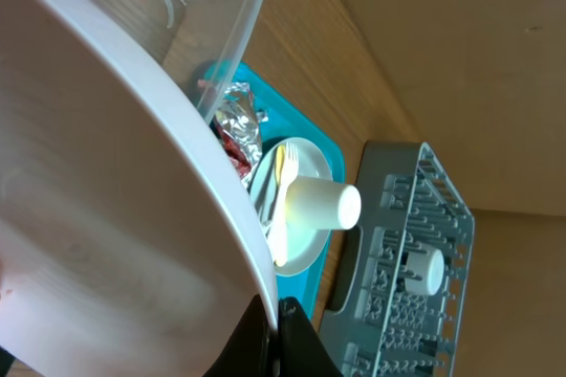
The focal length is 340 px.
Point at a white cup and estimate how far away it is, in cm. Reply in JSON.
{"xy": [323, 202], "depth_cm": 43.0}
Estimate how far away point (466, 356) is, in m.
1.03
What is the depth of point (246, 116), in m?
0.37
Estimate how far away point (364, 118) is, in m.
0.63
